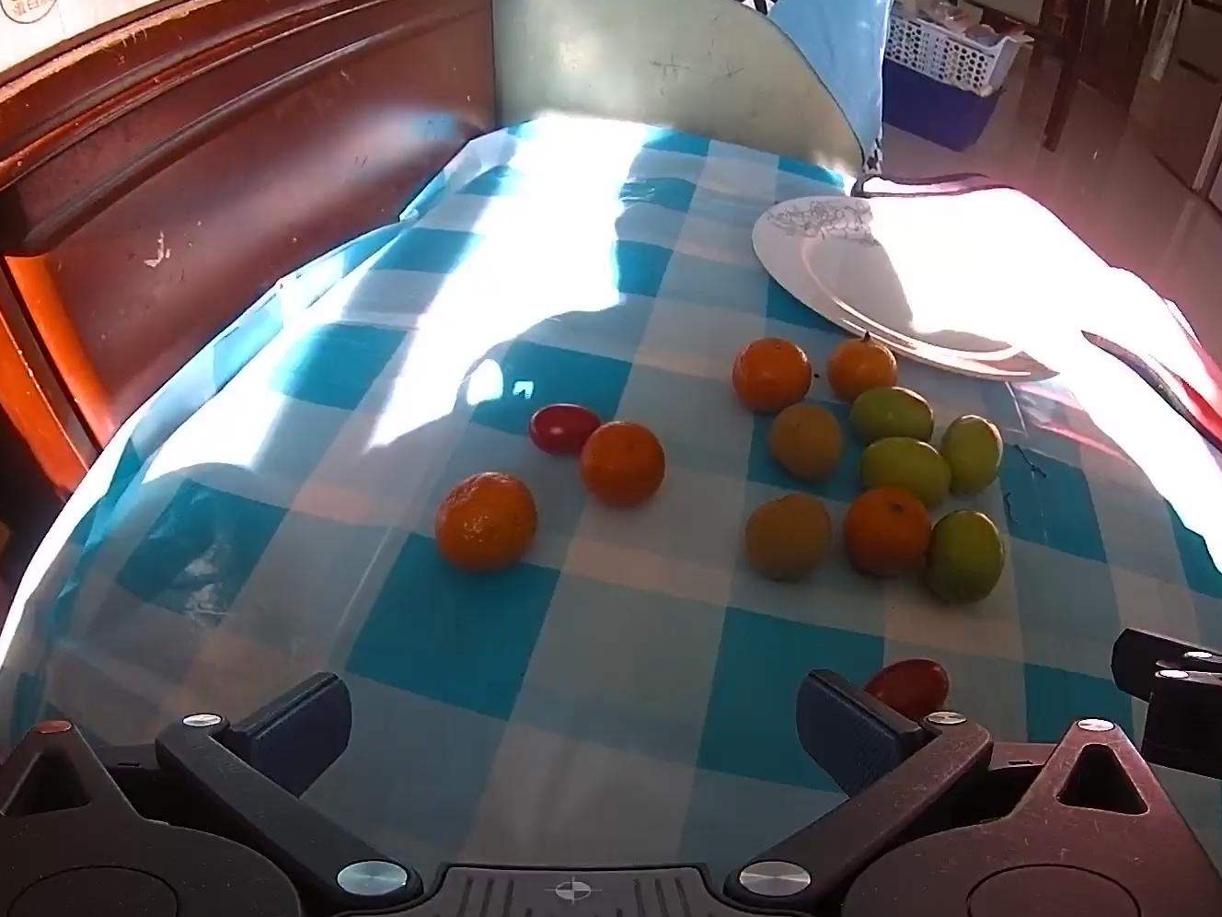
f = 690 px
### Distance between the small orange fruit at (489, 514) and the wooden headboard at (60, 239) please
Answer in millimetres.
My estimate is 191 mm.

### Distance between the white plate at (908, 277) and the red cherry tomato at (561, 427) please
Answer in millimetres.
My estimate is 248 mm.

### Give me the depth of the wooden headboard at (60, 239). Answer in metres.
I'd estimate 0.183 m.

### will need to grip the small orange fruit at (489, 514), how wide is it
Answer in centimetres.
My estimate is 3.3 cm.

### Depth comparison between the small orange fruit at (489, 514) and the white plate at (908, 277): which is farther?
I'd go with the white plate.

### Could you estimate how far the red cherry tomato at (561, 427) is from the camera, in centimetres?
It's about 25.6 cm away.

